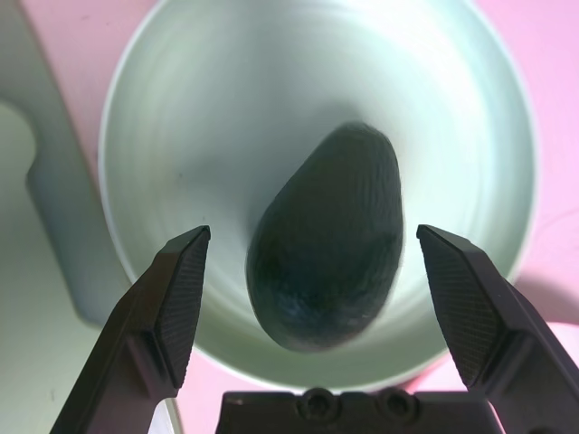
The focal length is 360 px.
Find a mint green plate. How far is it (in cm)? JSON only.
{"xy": [190, 117], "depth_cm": 15.5}
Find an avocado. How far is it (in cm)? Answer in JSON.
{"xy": [331, 236], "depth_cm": 11.2}
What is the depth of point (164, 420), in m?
0.161
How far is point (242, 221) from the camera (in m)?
0.162
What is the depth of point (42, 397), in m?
0.151
